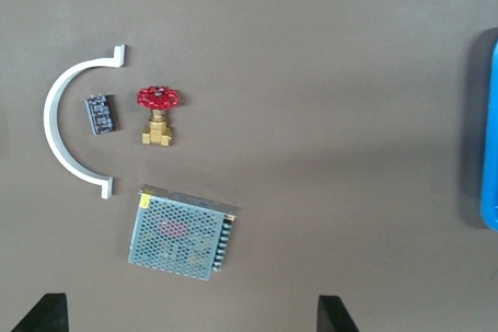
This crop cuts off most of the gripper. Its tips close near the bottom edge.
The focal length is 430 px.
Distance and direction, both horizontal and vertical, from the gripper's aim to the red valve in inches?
left: 2.6, up: 4.1
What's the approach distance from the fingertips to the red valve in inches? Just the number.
14.3
